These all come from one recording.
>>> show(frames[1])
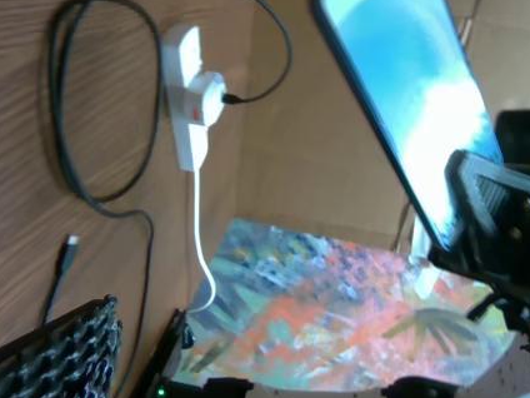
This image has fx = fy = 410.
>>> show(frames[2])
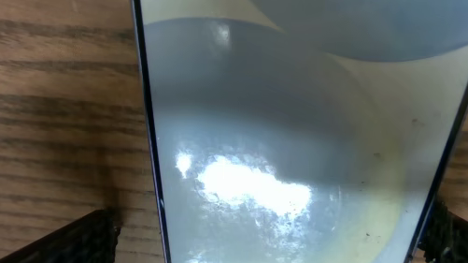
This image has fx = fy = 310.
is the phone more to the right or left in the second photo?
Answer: right
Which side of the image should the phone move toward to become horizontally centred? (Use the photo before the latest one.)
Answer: left
